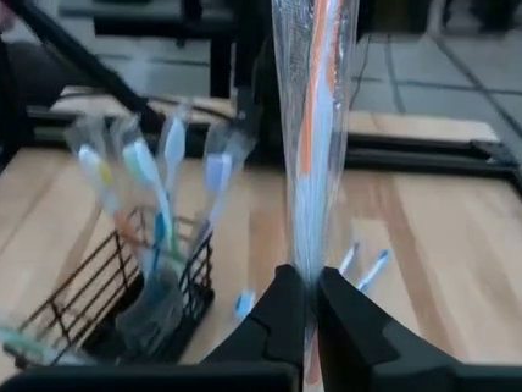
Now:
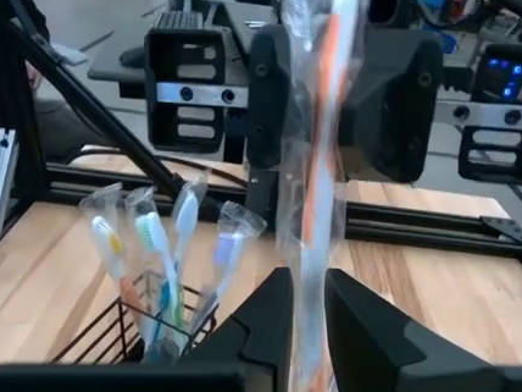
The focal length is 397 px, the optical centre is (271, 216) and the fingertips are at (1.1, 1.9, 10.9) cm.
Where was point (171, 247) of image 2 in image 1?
[161, 176]
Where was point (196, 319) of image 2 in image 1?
[192, 248]
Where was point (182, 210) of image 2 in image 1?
[169, 136]
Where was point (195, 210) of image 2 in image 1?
[182, 136]
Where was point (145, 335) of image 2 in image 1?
[144, 266]
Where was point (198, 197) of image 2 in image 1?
[183, 123]
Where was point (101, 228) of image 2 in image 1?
[89, 158]
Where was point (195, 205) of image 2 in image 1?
[182, 131]
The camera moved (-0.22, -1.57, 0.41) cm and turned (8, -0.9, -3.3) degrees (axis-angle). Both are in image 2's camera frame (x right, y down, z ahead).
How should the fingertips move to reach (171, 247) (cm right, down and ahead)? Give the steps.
Match in image 1: (161, 176)
Lens distortion: small
With the camera's turn undone = (161, 176) rotated by (-8, 0.9, 3.3) degrees = (169, 226)
Shift in y = 226 - 247 = -21 px
Pixels from centre = 226 - 216 = 10 px
Depth = (focal length · move down - pixels from centre · move ahead) / shift = (397 · (-1.57) - 10 · 0.41) / (-21) = (-623.29 - 4.1) / (-21) = -627.39 / (-21) = 29.9 cm
Right of the camera = (x - centre x) · depth / focal length = (171 - 271) · 29.9 / 397 = -7.5 cm
Down from the camera = (y - centre y) · depth / focal length = (247 - 216) · 29.9 / 397 = 2.3 cm
From the fingertips = (right, down, depth) - fingertips = (-7.5, 2.3, 29.9) - (1.1, 1.9, 10.9) = (-8.6, 0.4, 19.0) cm
Is that point where the fingertips would close? no
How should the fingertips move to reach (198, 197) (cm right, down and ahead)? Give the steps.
Match in image 1: (183, 123)
Lens distortion: small
With the camera's turn undone = (183, 123) rotated by (-8, 0.9, 3.3) degrees = (195, 176)
Shift in y = 176 - 197 = -21 px
Pixels from centre = 176 - 216 = -40 px
Depth = (focal length · move down - pixels from centre · move ahead) / shift = (397 · (-1.57) - (-40) · 0.41) / (-21) = (-623.29 - (-16.4)) / (-21) = -606.89 / (-21) = 28.9 cm
Right of the camera = (x - centre x) · depth / focal length = (198 - 271) · 28.9 / 397 = -5.3 cm
Down from the camera = (y - centre y) · depth / focal length = (197 - 216) · 28.9 / 397 = -1.4 cm
From the fingertips = (right, down, depth) - fingertips = (-5.3, -1.4, 28.9) - (1.1, 1.9, 10.9) = (-6.4, -3.3, 18.0) cm
Is that point where the fingertips would close? no
